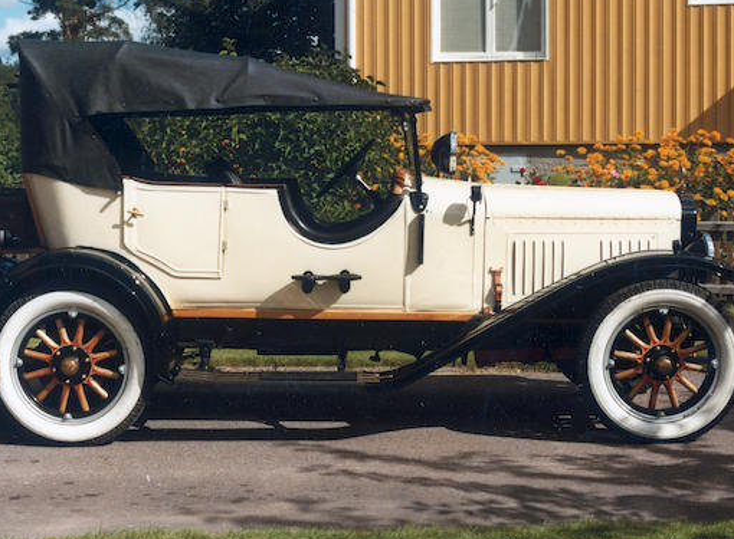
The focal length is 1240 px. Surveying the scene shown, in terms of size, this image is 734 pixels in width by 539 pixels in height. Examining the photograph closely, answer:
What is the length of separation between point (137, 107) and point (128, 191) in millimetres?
462

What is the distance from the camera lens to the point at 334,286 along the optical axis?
22.2ft

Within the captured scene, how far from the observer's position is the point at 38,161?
6.72m

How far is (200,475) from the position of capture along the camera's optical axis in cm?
602

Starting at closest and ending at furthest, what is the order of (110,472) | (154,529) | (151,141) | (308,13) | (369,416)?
1. (154,529)
2. (110,472)
3. (369,416)
4. (151,141)
5. (308,13)

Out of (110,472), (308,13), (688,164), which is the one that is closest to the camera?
(110,472)

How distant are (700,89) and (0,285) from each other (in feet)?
37.2

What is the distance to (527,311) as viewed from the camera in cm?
672

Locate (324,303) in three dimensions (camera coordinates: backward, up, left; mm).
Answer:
(-6781, -188, 231)

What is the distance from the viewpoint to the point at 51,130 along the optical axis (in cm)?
670

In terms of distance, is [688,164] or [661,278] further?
[688,164]

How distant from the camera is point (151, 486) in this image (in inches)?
227

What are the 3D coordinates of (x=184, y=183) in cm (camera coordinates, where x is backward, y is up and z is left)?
(-675, 47, 99)

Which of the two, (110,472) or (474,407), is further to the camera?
(474,407)

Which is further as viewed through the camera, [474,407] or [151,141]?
[151,141]

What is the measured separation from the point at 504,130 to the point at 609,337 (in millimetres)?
9590

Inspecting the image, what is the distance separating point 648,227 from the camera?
709cm

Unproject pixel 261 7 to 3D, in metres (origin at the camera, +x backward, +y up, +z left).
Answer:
(-28.23, 5.97, 2.41)

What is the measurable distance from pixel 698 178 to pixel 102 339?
8.37 m

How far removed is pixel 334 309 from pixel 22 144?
1.95 m

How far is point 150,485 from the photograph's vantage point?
19.0 ft

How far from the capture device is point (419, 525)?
5028 mm

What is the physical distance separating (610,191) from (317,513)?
9.51ft
